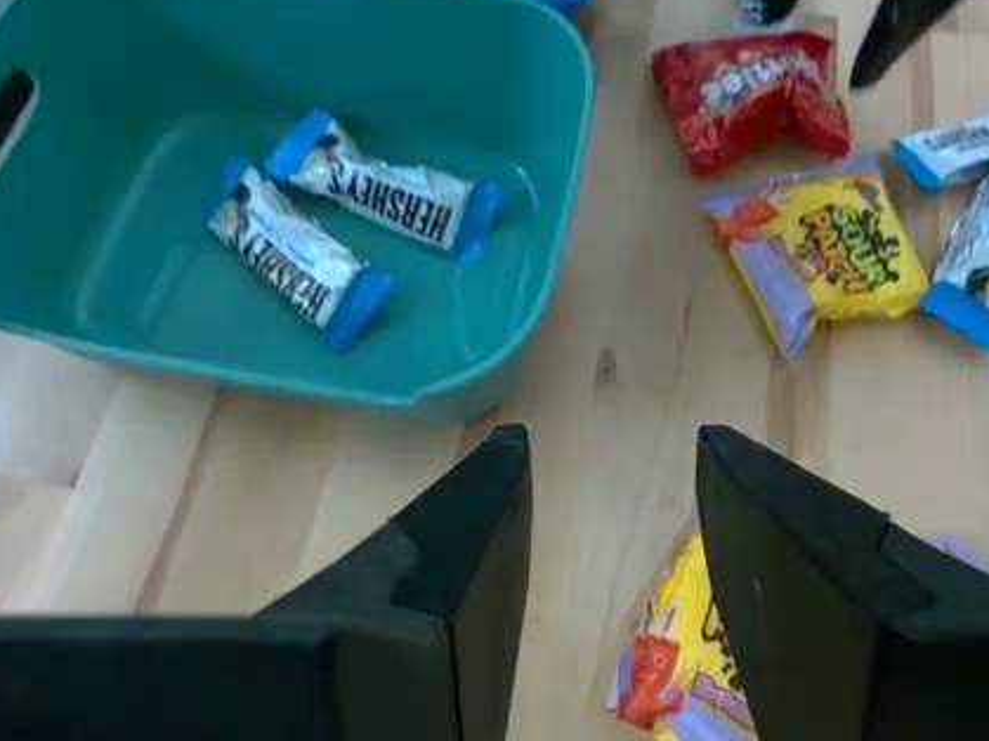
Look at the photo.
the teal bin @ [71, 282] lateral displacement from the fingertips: left: 19.3 cm
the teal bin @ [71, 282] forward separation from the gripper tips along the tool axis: 18.1 cm
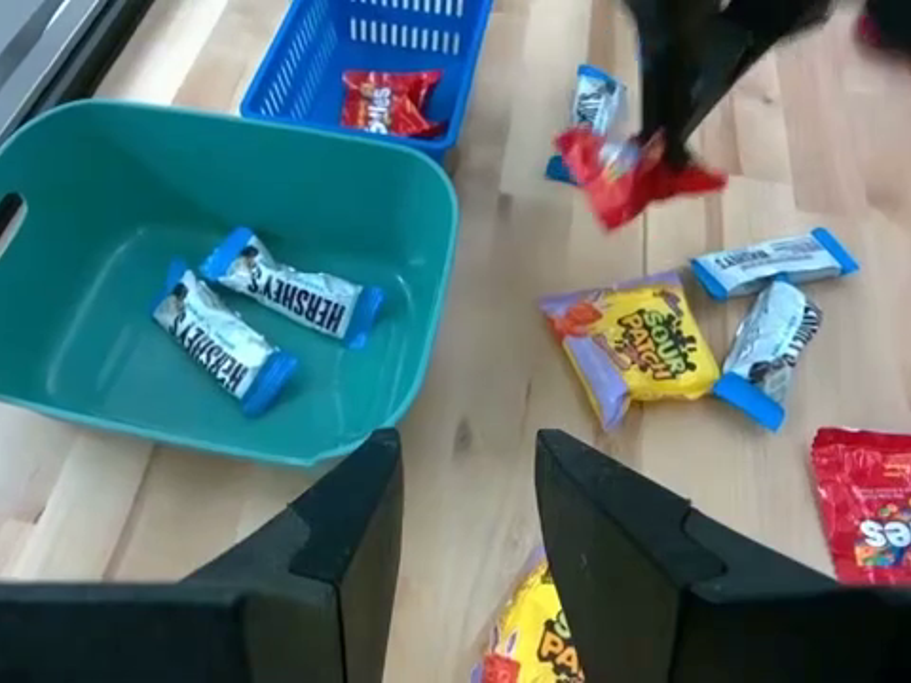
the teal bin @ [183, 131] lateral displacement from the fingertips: left: 11.9 cm
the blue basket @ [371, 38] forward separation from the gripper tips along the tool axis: 36.2 cm
